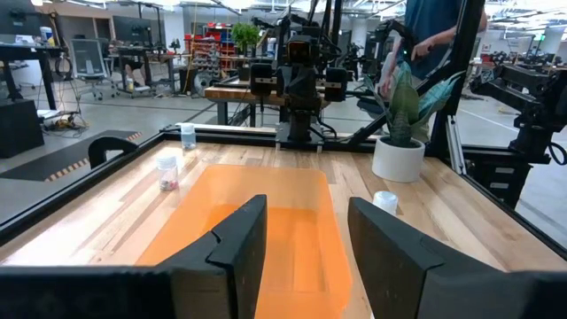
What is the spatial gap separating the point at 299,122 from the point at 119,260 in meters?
0.51

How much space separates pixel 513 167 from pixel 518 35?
4.34 m

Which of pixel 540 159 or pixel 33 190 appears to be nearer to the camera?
pixel 540 159

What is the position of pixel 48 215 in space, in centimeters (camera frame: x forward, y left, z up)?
(41.4, 34.7, -7.9)

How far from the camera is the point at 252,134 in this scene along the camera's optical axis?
0.81 metres

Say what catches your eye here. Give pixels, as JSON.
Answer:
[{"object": "person", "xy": [435, 35]}]

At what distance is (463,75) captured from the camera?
0.64m

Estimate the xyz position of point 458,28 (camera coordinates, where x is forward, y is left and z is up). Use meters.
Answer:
(0.620, -0.377, 0.291)

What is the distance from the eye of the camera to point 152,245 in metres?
0.27

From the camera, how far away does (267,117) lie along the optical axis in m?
2.92

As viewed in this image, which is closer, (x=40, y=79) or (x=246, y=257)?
(x=246, y=257)

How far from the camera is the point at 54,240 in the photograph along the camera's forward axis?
0.37 m

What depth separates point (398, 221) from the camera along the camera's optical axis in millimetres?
82

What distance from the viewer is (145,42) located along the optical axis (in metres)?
4.48

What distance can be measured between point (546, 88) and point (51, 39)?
5.20 m

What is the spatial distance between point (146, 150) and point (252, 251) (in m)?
0.69

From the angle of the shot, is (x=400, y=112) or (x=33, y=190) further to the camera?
(x=33, y=190)

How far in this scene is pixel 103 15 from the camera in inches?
168.95
